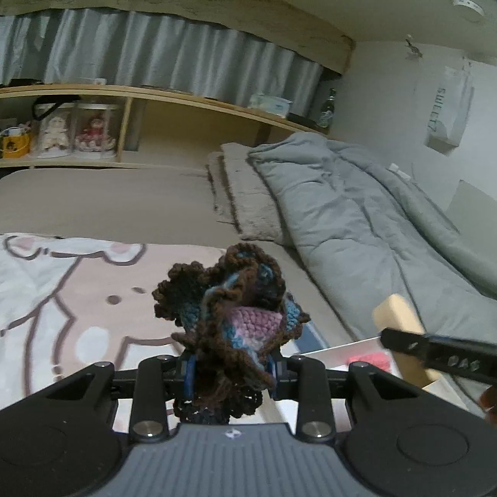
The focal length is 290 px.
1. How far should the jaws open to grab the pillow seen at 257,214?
11.9 centimeters
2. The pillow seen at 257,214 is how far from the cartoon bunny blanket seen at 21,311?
63.4 centimeters
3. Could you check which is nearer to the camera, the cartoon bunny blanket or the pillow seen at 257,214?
the cartoon bunny blanket
